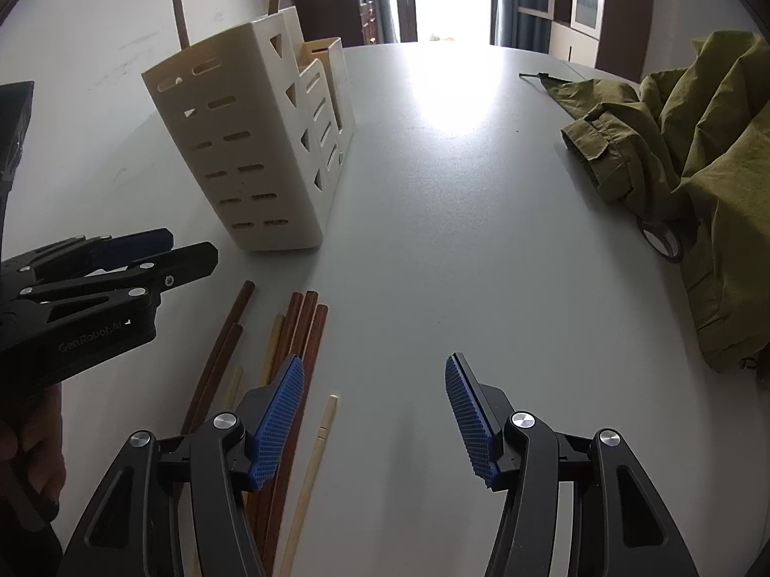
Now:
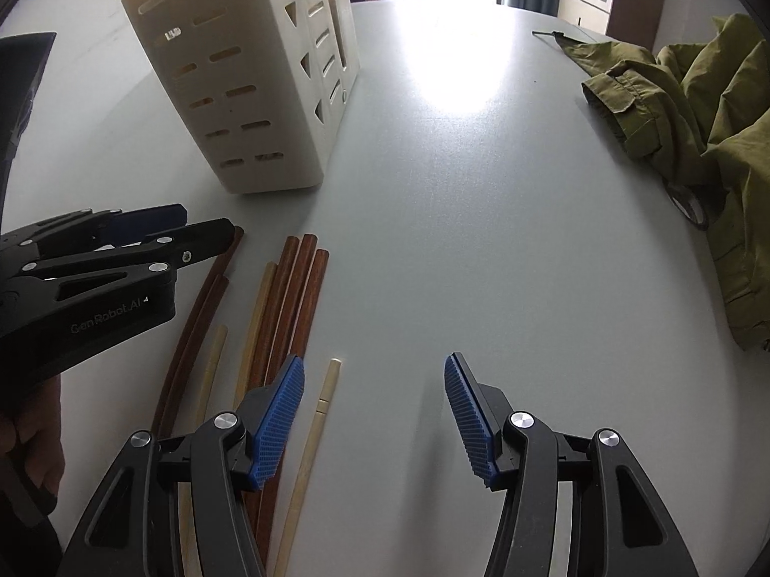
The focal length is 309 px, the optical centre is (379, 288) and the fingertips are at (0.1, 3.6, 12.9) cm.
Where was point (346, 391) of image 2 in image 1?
[343, 424]
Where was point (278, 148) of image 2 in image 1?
[283, 215]
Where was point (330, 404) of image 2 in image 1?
[329, 432]
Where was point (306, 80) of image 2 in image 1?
[306, 155]
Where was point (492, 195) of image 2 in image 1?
[476, 245]
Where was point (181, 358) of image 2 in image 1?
[202, 393]
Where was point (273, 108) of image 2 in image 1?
[278, 182]
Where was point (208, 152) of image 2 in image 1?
[221, 214]
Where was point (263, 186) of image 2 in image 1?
[270, 246]
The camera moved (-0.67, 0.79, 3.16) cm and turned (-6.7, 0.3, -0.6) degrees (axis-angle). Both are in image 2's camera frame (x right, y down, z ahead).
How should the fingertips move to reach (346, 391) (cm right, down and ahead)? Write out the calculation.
Same point in image 1: (343, 424)
Lens distortion: too large to triangulate
Depth ≈ 13.1 cm
Right of the camera ≈ -1.5 cm
Down from the camera ≈ 4.6 cm
Offset = (right, down, depth) - fingertips = (-1.5, 4.6, 13.1) - (0.1, 3.6, 12.9) = (-1.6, 1.0, 0.2) cm
Would the fingertips close on that exact spot? yes
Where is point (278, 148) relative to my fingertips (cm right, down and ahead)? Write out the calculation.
Same point in image 1: (283, 215)
Lens distortion: too large to triangulate
Depth ≈ 15.4 cm
Right of the camera ≈ -5.7 cm
Down from the camera ≈ -7.9 cm
Offset = (right, down, depth) - fingertips = (-5.7, -7.9, 15.4) - (0.1, 3.6, 12.9) = (-5.8, -11.5, 2.5) cm
Would the fingertips close on that exact spot? no
